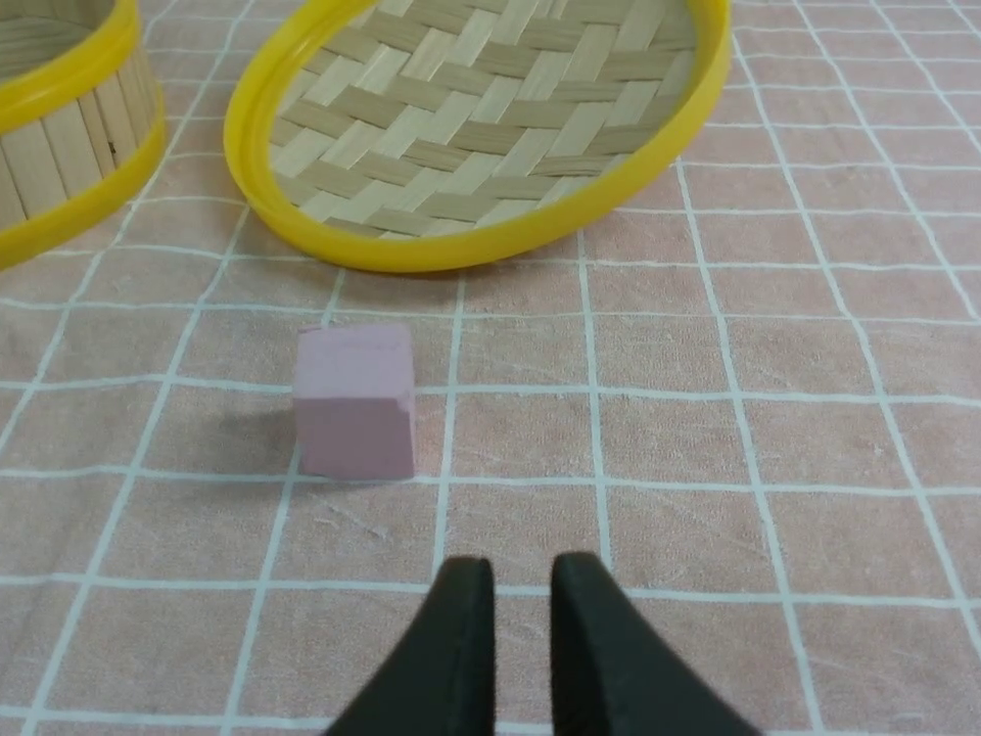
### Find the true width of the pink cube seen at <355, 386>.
~3.4 centimetres

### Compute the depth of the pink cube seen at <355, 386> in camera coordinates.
~26.7 centimetres

